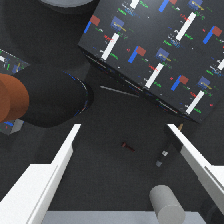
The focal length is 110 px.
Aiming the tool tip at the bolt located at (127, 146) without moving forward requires 0.020 m to the right and 0.105 m down.
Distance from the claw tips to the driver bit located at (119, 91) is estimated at 0.116 m.
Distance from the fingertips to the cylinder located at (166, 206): 0.215 m.
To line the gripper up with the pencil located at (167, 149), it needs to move 0.106 m to the right.
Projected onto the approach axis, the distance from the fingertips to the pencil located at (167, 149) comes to 0.076 m.
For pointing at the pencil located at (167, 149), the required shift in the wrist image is down.
